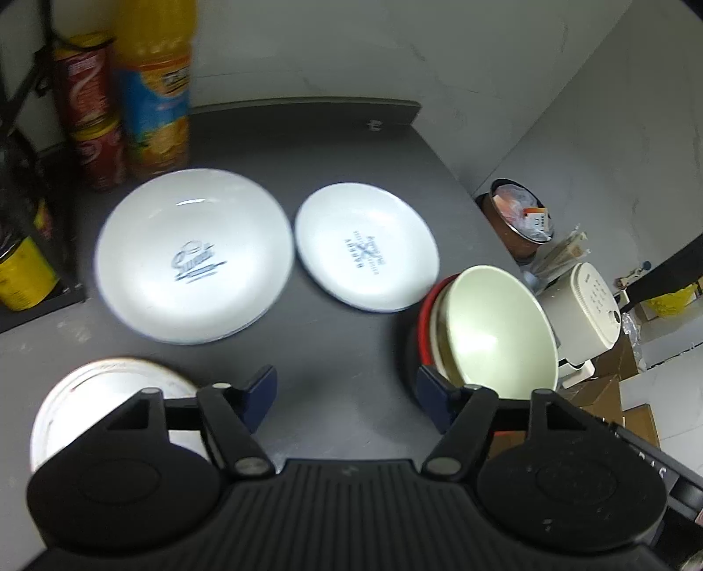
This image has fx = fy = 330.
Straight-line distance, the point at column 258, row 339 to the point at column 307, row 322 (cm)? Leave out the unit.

5.3

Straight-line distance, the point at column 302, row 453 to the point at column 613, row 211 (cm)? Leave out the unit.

96.9

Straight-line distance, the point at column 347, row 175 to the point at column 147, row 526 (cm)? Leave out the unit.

45.2

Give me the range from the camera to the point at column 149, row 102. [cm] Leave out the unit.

22.9

